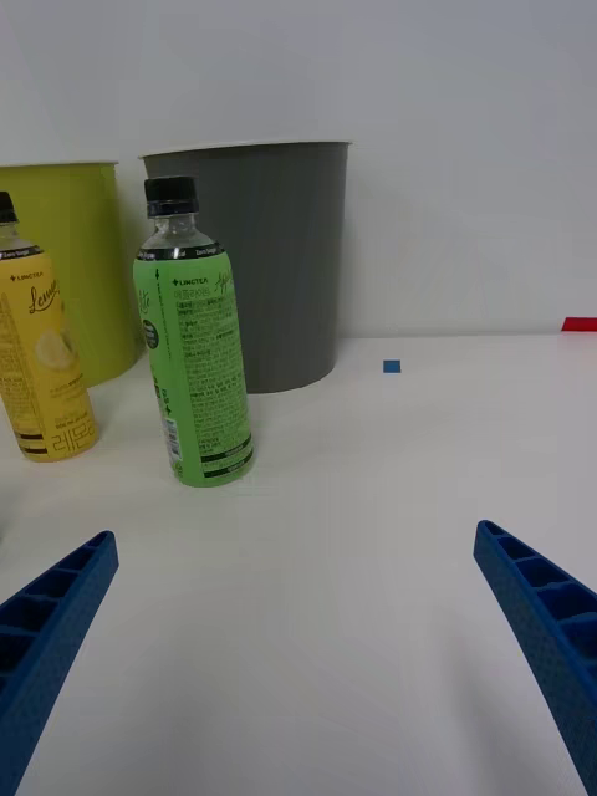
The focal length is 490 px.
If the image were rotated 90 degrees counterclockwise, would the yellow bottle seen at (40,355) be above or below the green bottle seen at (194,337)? below
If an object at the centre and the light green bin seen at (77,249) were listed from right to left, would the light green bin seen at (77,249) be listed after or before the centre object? after
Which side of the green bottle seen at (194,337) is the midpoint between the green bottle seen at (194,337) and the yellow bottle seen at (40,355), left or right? left
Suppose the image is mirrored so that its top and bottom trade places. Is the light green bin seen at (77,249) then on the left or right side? left
